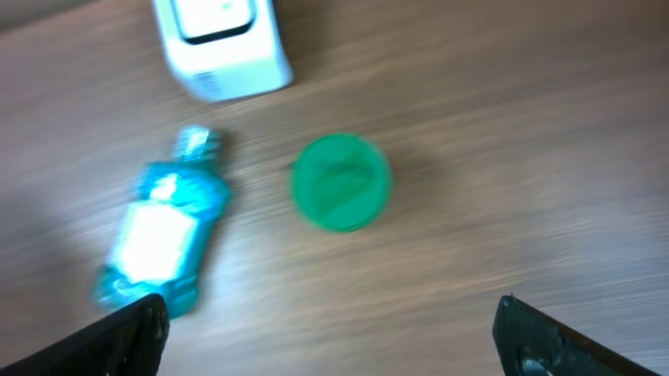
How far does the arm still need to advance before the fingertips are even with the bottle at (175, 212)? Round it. Around 7in
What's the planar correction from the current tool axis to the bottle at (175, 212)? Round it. 5in left and 3in down
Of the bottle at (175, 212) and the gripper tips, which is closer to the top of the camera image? The bottle at (175, 212)
